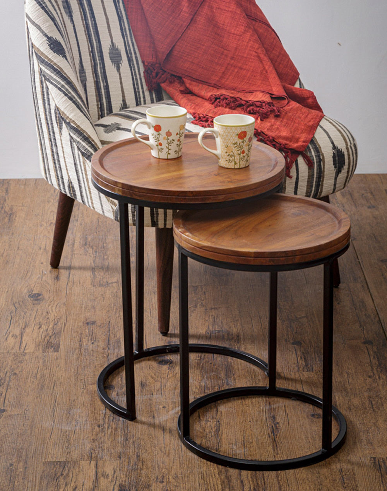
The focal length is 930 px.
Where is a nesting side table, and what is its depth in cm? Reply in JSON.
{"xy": [170, 192], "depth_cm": 178.8}
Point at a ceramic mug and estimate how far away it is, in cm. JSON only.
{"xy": [163, 130], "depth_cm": 190.4}
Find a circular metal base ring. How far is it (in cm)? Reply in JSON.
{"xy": [166, 350], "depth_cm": 227.2}
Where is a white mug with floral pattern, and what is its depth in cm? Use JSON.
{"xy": [231, 139], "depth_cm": 186.9}
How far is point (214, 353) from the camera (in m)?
2.27
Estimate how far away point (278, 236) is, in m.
1.79
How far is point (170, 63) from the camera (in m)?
2.66
